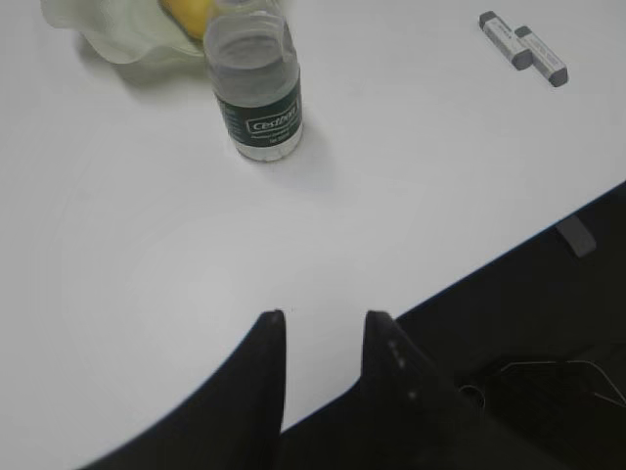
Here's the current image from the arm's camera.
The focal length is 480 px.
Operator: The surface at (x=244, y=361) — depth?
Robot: About 3.6 inches.
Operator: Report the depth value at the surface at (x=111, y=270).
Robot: About 14.1 inches.
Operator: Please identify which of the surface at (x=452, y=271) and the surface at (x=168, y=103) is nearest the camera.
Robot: The surface at (x=452, y=271).
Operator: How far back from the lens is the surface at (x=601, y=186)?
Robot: About 15.2 inches.
